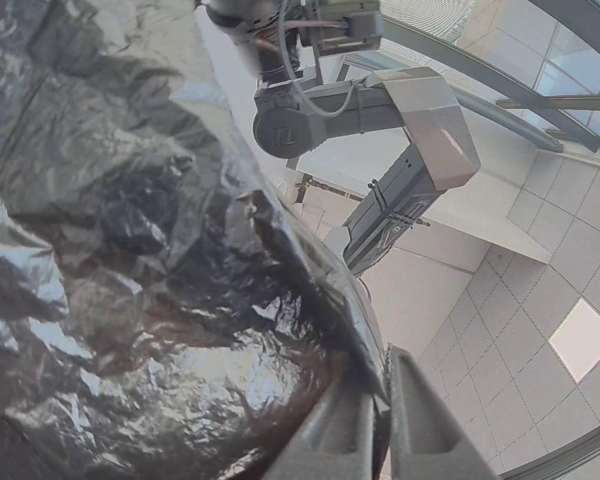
What distance is there between the surface at (586, 368) and the surface at (505, 170)? In centimeters, please.
287 cm

Tell me the depth offset from the surface at (242, 81) to the surface at (576, 267). In centimeters, please.
103 cm

What's the depth to the surface at (548, 246)? In centimeters, please.
244 cm

Camera distance of the surface at (501, 195)? In centimeters, please.
328 cm

I need to know if the surface at (475, 402) is closer than 730 cm to the camera. Return a boolean.
true

For the log: distance between the surface at (242, 81) and the surface at (576, 267)? In centimeters, please.
344 cm

does the surface at (505, 170) exceed 700 cm in distance from the camera
Return a boolean.
false

